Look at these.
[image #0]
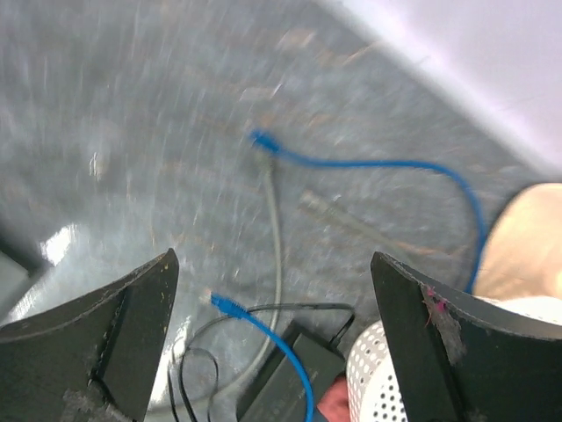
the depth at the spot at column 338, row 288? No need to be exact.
About 368 mm.
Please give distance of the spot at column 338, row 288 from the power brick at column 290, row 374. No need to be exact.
Around 99 mm, point to point.
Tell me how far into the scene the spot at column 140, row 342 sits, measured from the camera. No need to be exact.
Around 107 mm.
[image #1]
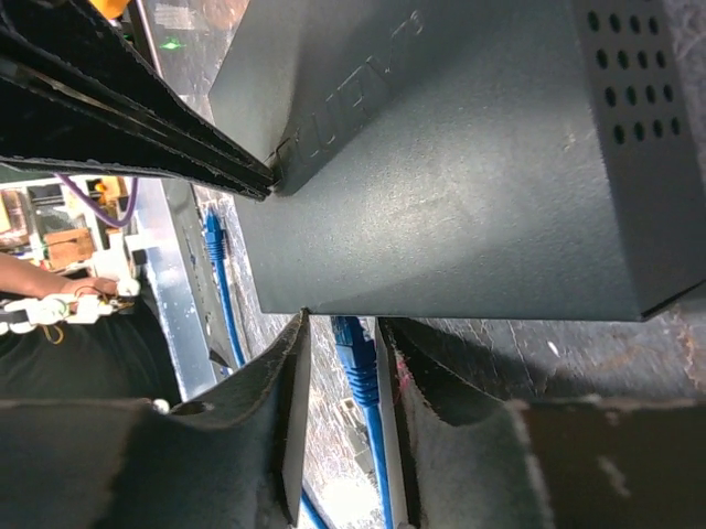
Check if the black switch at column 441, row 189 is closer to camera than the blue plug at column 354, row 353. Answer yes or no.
Yes
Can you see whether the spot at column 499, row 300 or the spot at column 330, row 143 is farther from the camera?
I think the spot at column 330, row 143.
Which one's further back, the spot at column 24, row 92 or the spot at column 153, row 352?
The spot at column 153, row 352, by depth.
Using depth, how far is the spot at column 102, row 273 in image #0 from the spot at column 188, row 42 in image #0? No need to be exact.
Looks like 236 mm.
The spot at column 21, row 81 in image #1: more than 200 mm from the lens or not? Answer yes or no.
No
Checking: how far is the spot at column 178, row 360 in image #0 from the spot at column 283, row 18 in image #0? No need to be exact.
approx 359 mm
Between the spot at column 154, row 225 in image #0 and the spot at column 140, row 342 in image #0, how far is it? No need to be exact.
That's roughly 240 mm.
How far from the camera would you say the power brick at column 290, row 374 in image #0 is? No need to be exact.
Approximately 326 mm.
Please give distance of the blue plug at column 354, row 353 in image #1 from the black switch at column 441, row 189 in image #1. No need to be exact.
roughly 78 mm
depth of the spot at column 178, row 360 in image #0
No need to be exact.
Depth: 344 mm.
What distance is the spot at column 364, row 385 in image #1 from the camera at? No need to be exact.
The depth is 144 mm.
